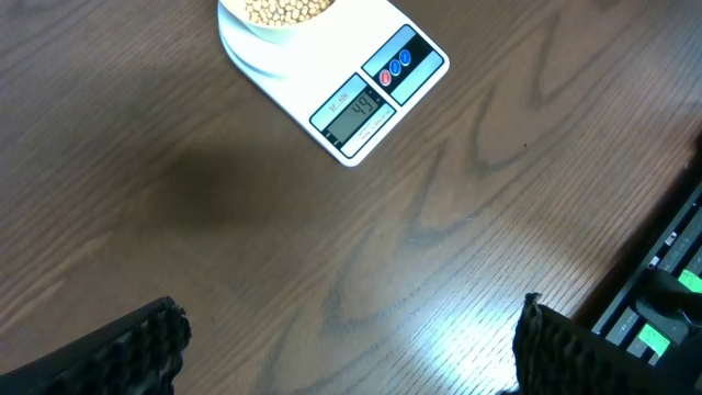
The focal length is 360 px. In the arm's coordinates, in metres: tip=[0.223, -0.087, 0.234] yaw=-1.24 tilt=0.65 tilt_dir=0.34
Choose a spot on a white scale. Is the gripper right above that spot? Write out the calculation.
White scale: pixel (347, 77)
Where the gripper would land: (353, 283)
Offset right in the image ≈ -0.010 m
Offset up in the image ≈ 0.194 m
Image right, in the arm's axes = (cos(yaw), sin(yaw)) = (cos(-1.24), sin(-1.24)) = (0.325, -0.946)
Image up, in the arm's axes = (-sin(yaw), cos(yaw)) = (0.946, 0.325)
Move = offset right * image right + offset up * image up = -0.010 * (0.325, -0.946) + 0.194 * (0.946, 0.325) = (0.180, 0.073) m
Goal = tip + move = (0.223, -0.087) + (0.180, 0.073) = (0.403, -0.014) m
Distance to move = sqrt(0.180^2 + 0.073^2) = 0.194 m
Lined up (within 0.02 m)? 0.194 >= 0.02, so no
